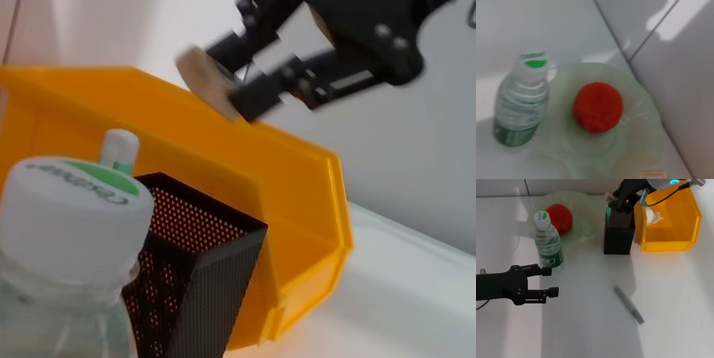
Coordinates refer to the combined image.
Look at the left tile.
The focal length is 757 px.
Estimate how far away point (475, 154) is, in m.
0.869
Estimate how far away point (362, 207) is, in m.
0.910
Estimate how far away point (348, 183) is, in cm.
91.6
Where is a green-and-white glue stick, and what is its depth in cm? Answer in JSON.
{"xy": [118, 146], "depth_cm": 32.6}
